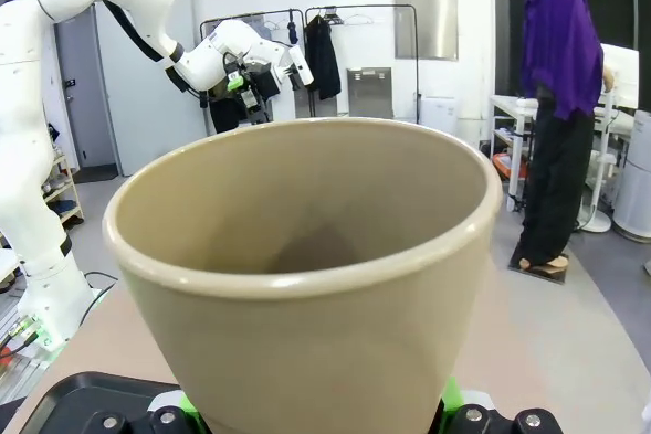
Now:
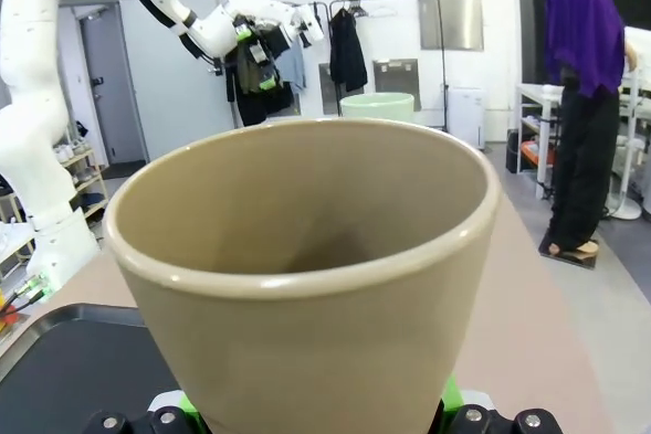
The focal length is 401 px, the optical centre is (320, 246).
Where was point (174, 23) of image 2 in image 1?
[160, 57]
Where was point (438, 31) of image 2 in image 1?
[413, 40]
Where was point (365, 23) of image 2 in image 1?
[340, 31]
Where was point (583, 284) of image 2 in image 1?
[551, 298]
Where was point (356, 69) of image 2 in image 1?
[330, 76]
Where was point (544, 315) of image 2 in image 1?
[523, 385]
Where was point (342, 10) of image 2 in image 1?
[317, 17]
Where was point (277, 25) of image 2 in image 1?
[267, 66]
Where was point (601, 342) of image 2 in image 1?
[570, 357]
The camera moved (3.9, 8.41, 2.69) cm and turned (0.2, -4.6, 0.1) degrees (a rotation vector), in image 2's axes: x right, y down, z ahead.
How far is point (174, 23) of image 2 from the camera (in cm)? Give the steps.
In image 1: (160, 57)
Lens distortion: too large to triangulate
Depth by eye ≈ 71.1 cm
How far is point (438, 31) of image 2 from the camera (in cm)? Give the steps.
In image 1: (413, 40)
Lens distortion: too large to triangulate
Depth by eye ≈ 325.9 cm
